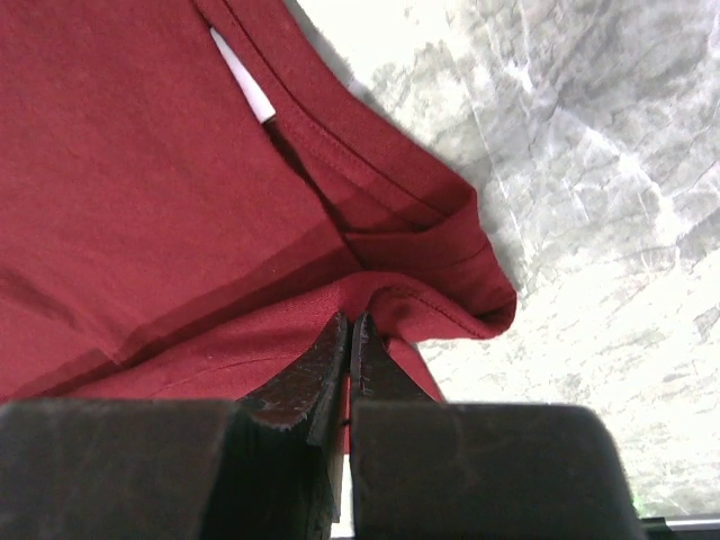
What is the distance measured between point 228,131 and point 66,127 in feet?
0.23

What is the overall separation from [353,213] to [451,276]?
45mm

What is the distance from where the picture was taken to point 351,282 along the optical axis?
17.4cm

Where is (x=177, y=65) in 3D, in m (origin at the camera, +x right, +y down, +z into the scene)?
(-0.062, -0.065, 0.142)

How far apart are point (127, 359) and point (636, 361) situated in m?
0.28

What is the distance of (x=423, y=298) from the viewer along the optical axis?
0.17 meters

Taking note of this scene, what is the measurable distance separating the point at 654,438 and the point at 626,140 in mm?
173

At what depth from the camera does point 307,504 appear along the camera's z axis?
63 millimetres

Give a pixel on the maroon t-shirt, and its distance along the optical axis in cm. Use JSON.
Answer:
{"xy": [147, 169], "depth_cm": 17.4}

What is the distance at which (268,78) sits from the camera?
137 mm

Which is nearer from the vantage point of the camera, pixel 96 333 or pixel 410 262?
pixel 410 262

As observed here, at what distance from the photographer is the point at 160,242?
0.20 meters

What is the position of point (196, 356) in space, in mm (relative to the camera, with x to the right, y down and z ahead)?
(-90, 46, 229)

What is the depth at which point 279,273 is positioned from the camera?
19.7 cm

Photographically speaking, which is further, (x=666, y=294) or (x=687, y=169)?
(x=666, y=294)

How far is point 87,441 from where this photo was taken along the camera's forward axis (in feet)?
0.10

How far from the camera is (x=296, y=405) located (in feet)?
0.24

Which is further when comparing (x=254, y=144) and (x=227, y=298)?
(x=227, y=298)
